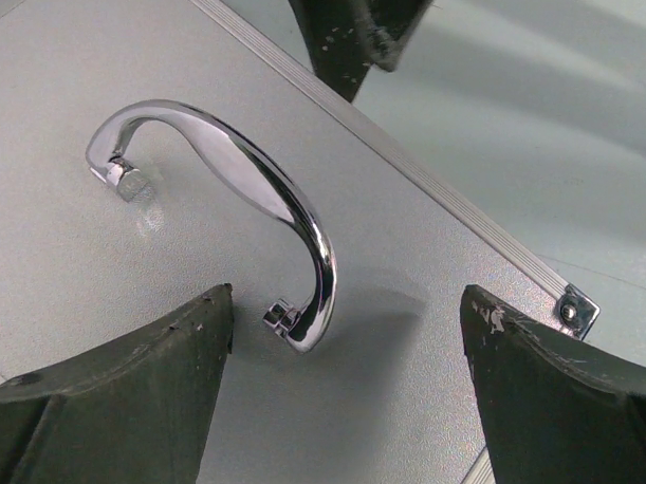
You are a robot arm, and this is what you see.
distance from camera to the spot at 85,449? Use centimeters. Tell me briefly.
From where the picture was taken, the spot at 85,449 is about 7.0 centimetres away.
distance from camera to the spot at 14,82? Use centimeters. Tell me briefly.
From where the picture was taken, the spot at 14,82 is about 16.6 centimetres away.
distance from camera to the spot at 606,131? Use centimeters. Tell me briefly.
From where the picture was taken, the spot at 606,131 is about 36.8 centimetres away.
